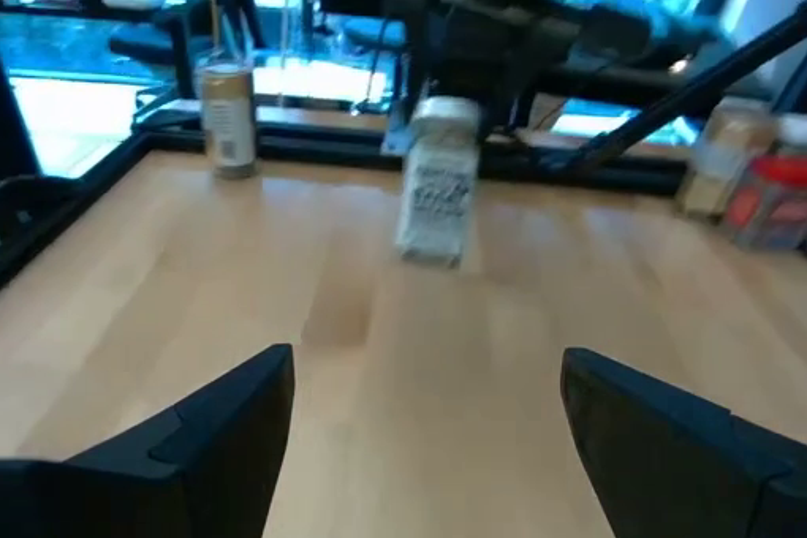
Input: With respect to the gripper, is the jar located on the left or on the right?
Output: right
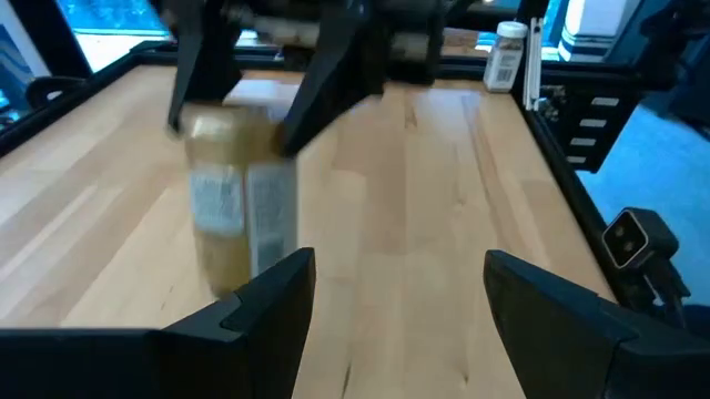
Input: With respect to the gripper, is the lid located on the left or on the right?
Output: left
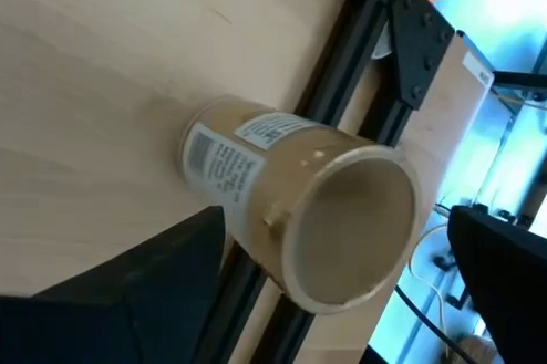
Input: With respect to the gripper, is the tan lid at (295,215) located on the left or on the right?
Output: left
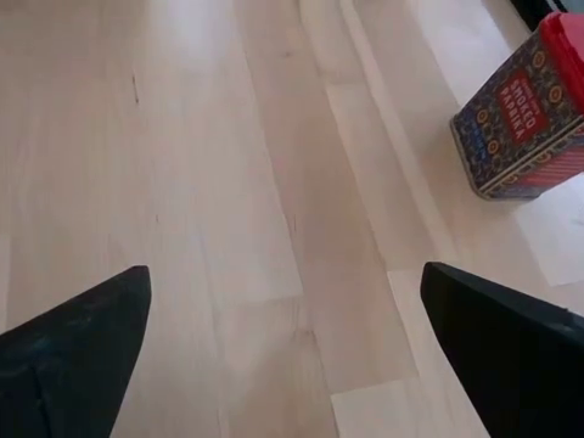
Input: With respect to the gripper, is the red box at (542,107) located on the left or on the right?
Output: right
